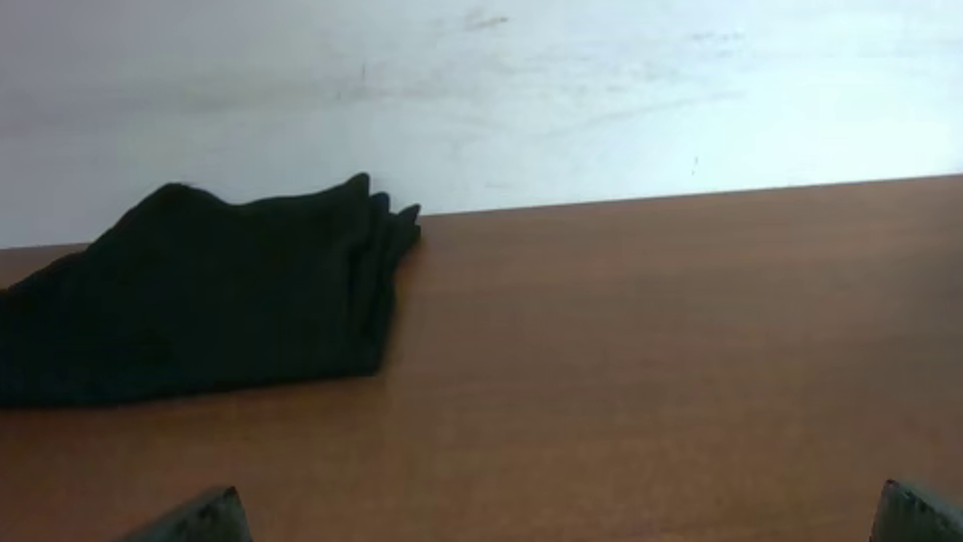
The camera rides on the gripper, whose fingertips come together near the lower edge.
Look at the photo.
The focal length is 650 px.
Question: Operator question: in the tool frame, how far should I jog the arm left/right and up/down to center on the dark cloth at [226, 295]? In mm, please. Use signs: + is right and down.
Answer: -248, 138

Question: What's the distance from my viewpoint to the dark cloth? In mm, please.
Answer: 469

